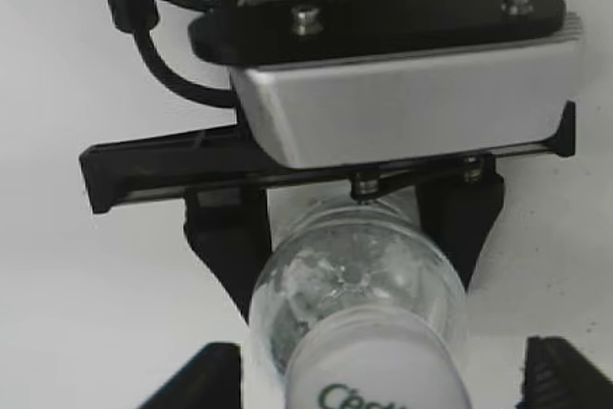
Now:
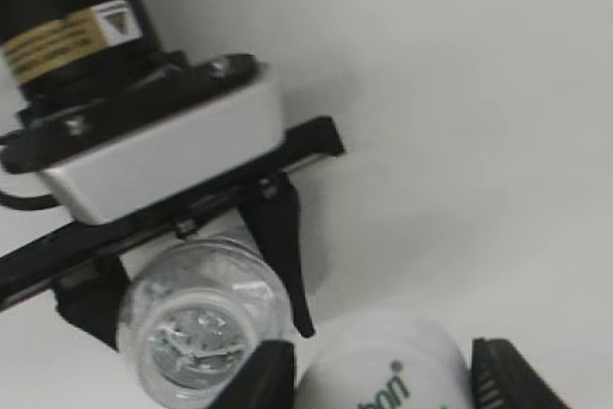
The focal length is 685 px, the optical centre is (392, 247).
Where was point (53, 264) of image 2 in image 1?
[198, 174]
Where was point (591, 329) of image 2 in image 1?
out of view
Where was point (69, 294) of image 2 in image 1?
[203, 217]
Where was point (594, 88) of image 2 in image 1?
out of view
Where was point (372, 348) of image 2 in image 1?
moved
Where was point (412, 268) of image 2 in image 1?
[585, 313]
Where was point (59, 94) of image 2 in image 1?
out of view
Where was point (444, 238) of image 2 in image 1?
out of view
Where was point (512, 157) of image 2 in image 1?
out of view
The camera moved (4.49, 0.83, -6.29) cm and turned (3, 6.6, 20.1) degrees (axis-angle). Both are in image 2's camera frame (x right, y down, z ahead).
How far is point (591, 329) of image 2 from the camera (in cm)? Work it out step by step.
Same point in image 1: out of view, so can't triangulate
Depth by eye: about 37.5 cm
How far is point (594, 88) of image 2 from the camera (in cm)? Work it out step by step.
Same point in image 1: out of view, so can't triangulate
Depth by eye: about 37.2 cm
